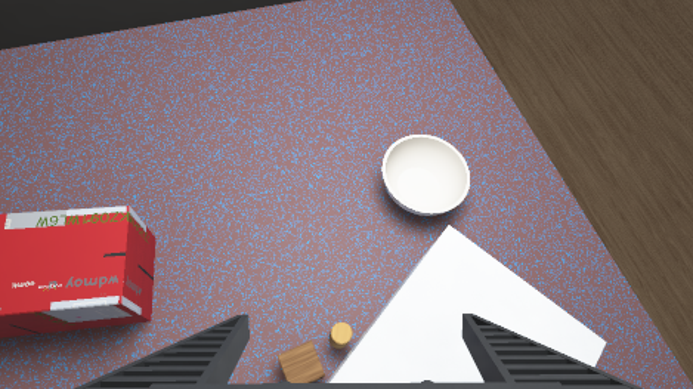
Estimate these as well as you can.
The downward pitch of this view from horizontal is 62 degrees.
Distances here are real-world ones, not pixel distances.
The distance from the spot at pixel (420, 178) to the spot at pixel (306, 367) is 20.6 cm.
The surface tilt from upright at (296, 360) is 90 degrees.
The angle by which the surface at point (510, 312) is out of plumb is 90 degrees.
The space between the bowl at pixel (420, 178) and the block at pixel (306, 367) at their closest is 13.7 cm.
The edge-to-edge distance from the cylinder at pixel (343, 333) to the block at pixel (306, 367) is 1.5 cm.
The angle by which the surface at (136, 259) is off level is 90 degrees.
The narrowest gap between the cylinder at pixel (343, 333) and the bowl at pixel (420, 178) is 11.2 cm.
